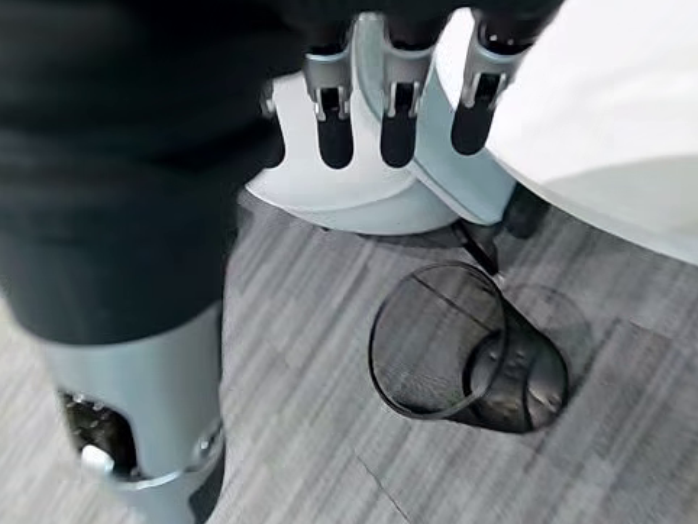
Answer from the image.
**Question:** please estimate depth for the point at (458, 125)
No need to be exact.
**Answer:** Approx. 6 inches

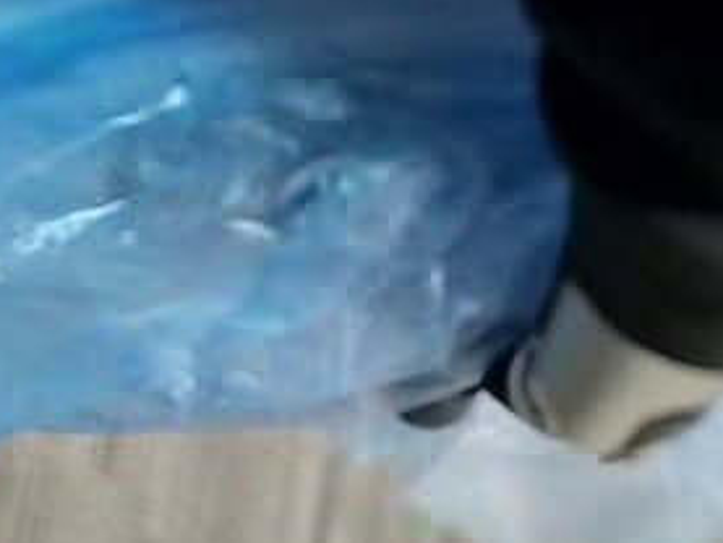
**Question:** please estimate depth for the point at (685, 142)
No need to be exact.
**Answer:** Approx. 3 inches

